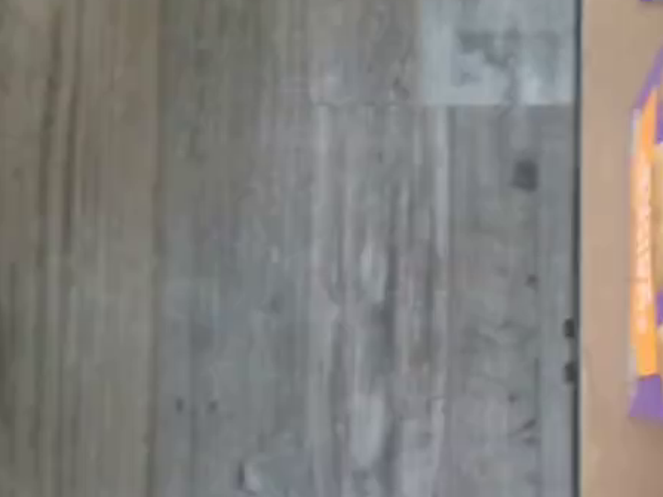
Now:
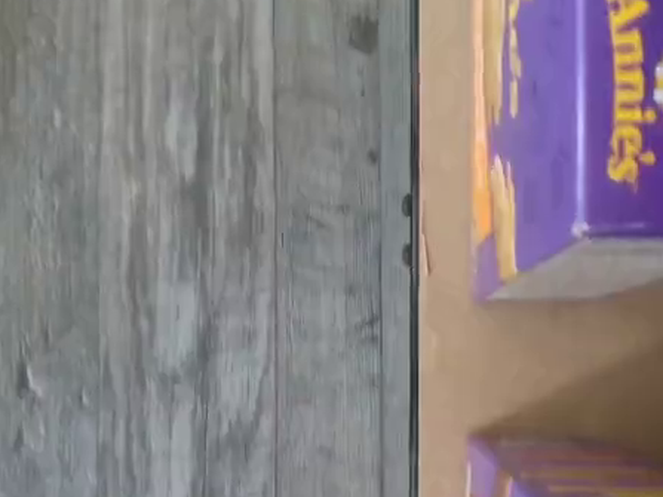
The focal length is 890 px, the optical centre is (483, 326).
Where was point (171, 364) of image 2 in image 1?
[362, 462]
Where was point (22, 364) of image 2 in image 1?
[241, 463]
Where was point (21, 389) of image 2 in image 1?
[240, 484]
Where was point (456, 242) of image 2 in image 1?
[613, 367]
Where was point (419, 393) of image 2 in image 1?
out of view
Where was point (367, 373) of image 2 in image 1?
[525, 471]
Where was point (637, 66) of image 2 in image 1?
out of view
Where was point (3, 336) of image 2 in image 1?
[227, 437]
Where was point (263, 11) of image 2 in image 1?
[441, 162]
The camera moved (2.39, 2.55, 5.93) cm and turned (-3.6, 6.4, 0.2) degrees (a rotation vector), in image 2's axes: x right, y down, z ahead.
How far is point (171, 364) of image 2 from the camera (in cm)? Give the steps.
Match in image 1: (362, 462)
Lens distortion: small
Corrected for the turn = (362, 462) rotated by (3.6, -6.4, -0.2) degrees = (260, 408)
Parallax in x = 260 − 171 = 89 px
Pixels from centre = 260 − 483 = -223 px
Depth = (focal length × move right − pixels from centre × move ahead) ÷ parallax = (890 × 2.39 − (-223) × 5.93) ÷ 89 = (2127.1 − (-1322.39)) ÷ 89 = 3449.49 ÷ 89 = 38.8 cm
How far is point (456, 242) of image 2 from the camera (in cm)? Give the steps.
Match in image 1: (613, 367)
Lens distortion: small
Corrected for the turn = (613, 367) rotated by (3.6, -6.4, -0.2) degrees = (513, 311)
Parallax in y = 311 − 242 = 69 px
Pixels from centre = 311 − 326 = -15 px
Depth = (focal length × move down − pixels from centre × move ahead) ÷ parallax = (890 × 2.55 − (-15) × 5.93) ÷ 69 = (2269.5 − (-88.95)) ÷ 69 = 2358.45 ÷ 69 = 34.2 cm
